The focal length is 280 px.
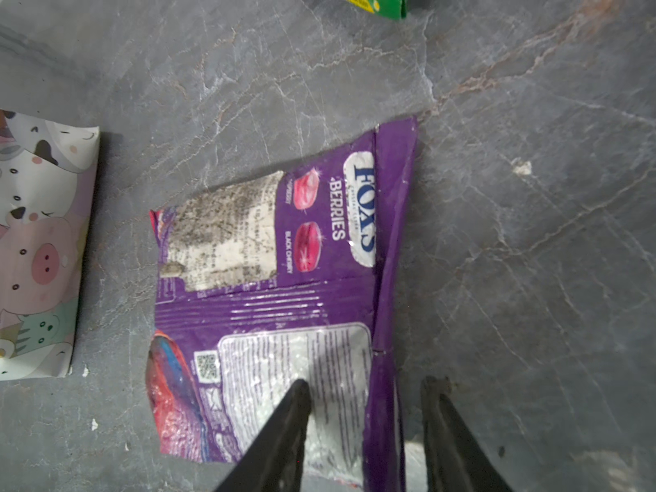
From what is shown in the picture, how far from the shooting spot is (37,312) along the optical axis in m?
0.241

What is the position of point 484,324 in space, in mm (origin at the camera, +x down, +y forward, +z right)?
(27, 98, 58)

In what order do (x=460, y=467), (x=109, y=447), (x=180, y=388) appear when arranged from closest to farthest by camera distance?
(x=460, y=467) < (x=180, y=388) < (x=109, y=447)

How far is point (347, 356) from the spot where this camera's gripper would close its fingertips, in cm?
1.3

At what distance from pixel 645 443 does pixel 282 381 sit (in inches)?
4.53

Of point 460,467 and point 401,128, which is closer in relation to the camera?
point 460,467

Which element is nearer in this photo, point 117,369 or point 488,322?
point 488,322

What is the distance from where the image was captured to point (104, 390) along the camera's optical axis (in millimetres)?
247

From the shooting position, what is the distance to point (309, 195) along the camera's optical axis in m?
0.111

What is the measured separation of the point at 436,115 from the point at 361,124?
3.6 cm

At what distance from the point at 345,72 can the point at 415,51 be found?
0.036 metres

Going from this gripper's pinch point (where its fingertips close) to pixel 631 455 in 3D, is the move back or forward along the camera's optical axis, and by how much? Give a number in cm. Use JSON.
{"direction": "back", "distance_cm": 2.1}

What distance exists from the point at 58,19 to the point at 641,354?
1.857 feet

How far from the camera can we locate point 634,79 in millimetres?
76

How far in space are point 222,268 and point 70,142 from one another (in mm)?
216

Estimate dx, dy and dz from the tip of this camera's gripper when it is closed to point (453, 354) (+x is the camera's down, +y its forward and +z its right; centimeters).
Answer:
(-0.8, 0.8, 3.8)

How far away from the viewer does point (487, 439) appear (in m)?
0.096

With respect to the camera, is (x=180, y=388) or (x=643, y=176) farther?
(x=180, y=388)

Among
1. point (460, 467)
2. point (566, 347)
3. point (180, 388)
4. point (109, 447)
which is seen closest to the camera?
point (460, 467)

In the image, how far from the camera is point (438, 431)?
0.070 metres

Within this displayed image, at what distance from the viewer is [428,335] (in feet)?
0.358

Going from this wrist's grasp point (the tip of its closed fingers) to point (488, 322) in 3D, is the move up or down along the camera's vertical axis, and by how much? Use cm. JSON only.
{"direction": "up", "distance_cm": 2.1}

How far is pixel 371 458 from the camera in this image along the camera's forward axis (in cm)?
8.9

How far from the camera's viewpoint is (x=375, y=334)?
9.4cm

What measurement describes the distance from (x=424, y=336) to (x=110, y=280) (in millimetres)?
259

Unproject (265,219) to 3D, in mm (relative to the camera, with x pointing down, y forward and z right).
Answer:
(-10, 117, -25)

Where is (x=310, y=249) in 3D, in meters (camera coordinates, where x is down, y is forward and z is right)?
(0.001, 0.107, -0.006)
